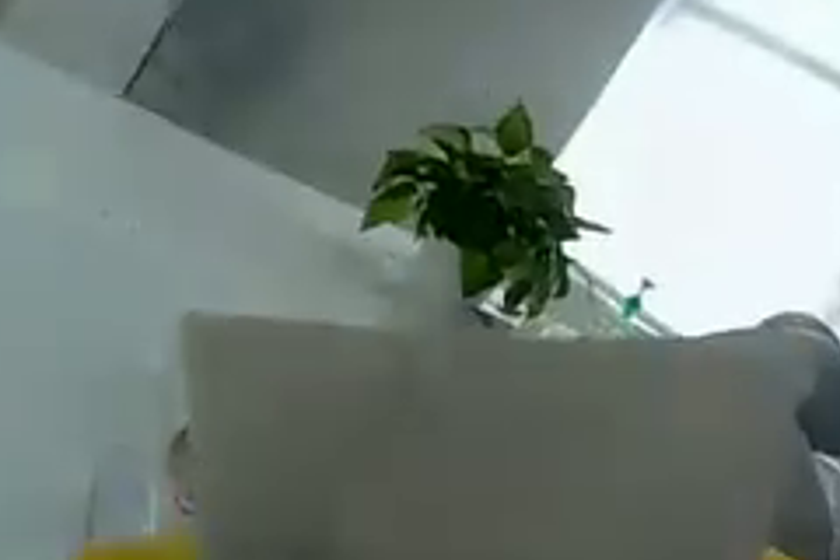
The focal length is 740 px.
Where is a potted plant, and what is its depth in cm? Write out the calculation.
Pixel: (488, 194)
Edges: (415, 147), (566, 250)
Span in pixels = √((566 − 415)² + (250 − 147)²) = 183 px
Physical span ≈ 31.0 cm
Distance from the camera = focal length × physical span ÷ span in pixels = 740 × 31.0 ÷ 183 = 125.4 cm
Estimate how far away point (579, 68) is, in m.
2.838
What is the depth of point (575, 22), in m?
2.895
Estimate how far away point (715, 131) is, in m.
2.573
